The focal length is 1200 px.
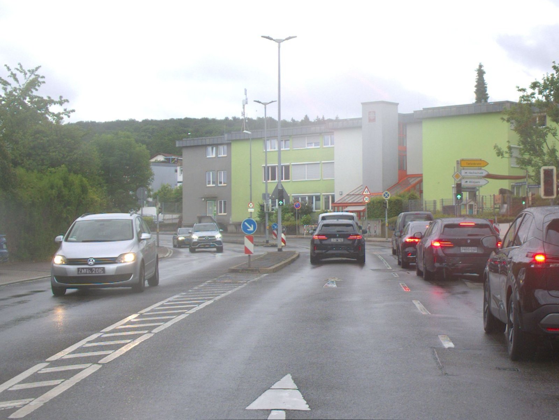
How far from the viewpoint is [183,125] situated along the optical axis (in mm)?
32242

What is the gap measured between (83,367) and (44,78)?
65.9 meters

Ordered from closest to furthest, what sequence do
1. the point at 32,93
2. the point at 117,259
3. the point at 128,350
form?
the point at 128,350 → the point at 117,259 → the point at 32,93

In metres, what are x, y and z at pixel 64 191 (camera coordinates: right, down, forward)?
(-7.72, -0.66, 43.04)

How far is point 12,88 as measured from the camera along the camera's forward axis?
7368 centimetres

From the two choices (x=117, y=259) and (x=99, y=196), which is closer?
(x=117, y=259)

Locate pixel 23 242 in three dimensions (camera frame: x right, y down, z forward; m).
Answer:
(-8.38, 1.06, 39.29)

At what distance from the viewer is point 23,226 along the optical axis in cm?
3885

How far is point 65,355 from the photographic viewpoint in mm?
12132

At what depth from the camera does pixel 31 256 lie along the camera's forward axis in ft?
133

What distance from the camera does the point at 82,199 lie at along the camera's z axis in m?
46.7

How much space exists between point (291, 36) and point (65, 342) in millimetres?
44694

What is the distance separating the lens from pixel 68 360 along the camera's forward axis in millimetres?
11728

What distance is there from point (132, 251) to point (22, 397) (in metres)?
13.9

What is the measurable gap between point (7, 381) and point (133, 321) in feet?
19.8

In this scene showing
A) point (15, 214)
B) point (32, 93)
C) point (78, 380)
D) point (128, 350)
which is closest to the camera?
point (78, 380)

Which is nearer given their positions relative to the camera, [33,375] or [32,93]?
[33,375]

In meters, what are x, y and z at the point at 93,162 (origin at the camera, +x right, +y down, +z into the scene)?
(-8.98, -2.27, 57.95)

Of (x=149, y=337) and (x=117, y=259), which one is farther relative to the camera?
(x=117, y=259)

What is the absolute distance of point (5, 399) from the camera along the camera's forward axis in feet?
30.3

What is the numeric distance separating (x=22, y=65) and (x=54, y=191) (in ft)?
114

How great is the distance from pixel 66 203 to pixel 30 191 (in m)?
6.30

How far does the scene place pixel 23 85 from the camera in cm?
7455
